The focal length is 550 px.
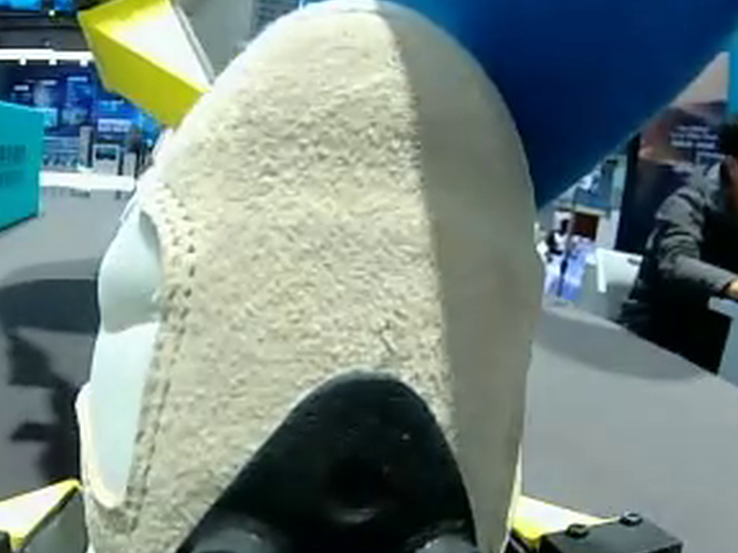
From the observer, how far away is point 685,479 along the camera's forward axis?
0.201 metres

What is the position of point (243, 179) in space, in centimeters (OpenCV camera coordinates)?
(-1.2, -1.0, 5.2)

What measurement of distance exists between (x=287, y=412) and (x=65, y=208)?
0.793 metres

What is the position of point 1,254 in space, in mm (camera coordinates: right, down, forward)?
(-319, -22, 400)

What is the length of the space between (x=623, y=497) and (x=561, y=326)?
0.269 metres

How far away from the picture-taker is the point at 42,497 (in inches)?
3.32

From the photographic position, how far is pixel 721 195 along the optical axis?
128.9 centimetres

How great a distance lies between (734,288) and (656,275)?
0.944 ft

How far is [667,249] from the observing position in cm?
128.9

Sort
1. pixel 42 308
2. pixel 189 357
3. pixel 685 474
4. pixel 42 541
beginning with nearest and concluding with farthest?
pixel 189 357 → pixel 42 541 → pixel 685 474 → pixel 42 308

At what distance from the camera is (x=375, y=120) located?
0.052m

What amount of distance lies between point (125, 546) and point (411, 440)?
0.118ft

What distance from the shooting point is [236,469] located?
0.048 meters

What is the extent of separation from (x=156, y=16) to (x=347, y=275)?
0.114 meters

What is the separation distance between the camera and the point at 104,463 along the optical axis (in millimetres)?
57

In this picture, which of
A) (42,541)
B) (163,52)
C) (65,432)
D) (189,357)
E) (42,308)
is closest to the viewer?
(189,357)

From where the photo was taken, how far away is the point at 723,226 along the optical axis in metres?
1.284

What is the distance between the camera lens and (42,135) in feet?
1.939

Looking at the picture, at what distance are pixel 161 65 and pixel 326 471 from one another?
0.340ft

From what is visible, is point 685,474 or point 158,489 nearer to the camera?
point 158,489

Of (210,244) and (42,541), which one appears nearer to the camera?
(210,244)

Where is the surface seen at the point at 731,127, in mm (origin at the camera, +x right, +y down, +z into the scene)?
(1045, -424, 1267)
